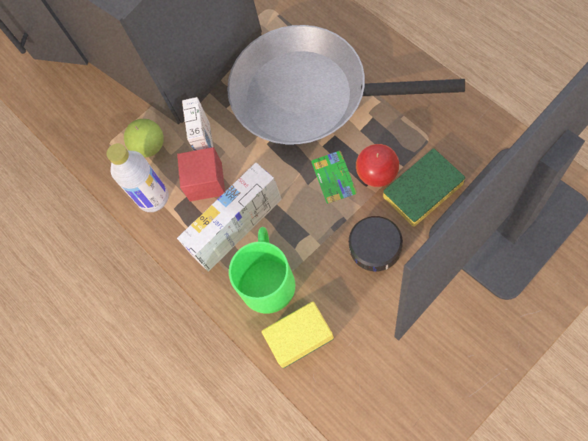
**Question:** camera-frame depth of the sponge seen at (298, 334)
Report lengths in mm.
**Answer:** 999

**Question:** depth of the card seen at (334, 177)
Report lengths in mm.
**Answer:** 1127

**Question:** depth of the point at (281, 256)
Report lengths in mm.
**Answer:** 1022

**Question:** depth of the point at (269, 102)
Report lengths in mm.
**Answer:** 1190

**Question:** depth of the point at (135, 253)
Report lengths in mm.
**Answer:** 1941

